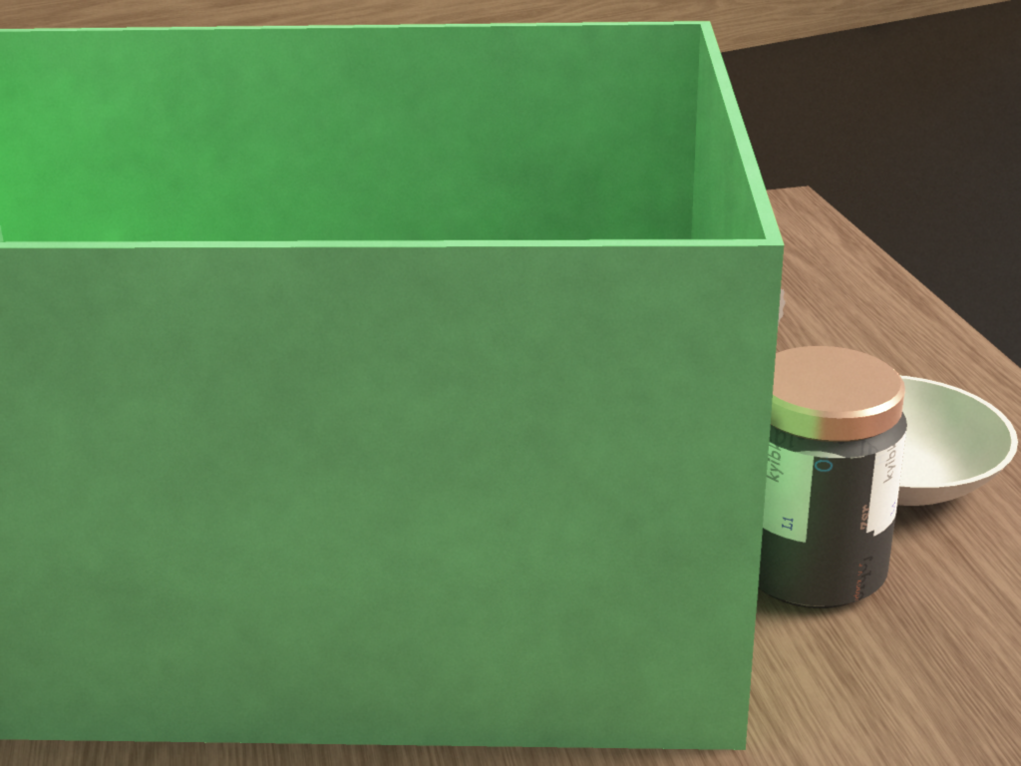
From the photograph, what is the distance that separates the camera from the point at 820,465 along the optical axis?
0.60m

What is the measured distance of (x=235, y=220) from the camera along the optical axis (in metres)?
0.79

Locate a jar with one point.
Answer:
(831,476)

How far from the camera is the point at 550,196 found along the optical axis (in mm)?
770

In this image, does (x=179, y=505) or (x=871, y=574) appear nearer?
(x=179, y=505)

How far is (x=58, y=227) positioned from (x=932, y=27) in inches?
182.90

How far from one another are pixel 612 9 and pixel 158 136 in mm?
3853

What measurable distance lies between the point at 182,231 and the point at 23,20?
311.7 cm

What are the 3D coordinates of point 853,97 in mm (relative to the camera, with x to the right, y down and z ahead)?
(1038, -863, 4232)

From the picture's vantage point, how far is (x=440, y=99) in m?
0.75

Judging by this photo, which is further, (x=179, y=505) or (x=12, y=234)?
(x=12, y=234)

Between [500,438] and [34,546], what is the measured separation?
0.608 feet

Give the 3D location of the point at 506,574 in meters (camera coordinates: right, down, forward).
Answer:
(-0.002, 0.072, 0.530)

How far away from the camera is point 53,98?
2.480 feet

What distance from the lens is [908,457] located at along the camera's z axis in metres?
0.75

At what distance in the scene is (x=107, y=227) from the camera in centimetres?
79.0

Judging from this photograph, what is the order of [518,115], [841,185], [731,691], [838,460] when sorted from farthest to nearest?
[841,185] → [518,115] → [838,460] → [731,691]

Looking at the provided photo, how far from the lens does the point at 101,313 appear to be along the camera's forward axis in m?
0.48
